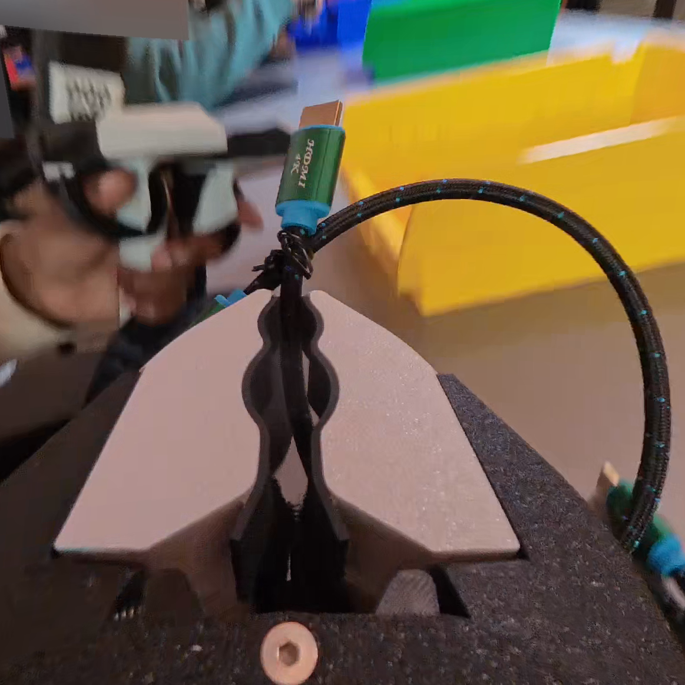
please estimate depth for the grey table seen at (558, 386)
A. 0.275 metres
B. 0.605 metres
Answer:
A. 0.275 metres
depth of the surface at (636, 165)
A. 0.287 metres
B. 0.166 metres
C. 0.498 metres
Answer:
A. 0.287 metres
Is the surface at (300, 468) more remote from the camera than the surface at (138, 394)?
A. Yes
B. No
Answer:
A. Yes
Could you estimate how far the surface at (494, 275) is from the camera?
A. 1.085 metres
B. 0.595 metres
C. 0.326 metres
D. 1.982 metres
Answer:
C. 0.326 metres
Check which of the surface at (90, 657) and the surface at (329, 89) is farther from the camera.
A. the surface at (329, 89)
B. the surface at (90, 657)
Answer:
A. the surface at (329, 89)
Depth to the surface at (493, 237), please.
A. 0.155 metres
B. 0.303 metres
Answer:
B. 0.303 metres
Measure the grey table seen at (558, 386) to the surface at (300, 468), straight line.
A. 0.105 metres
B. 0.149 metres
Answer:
B. 0.149 metres
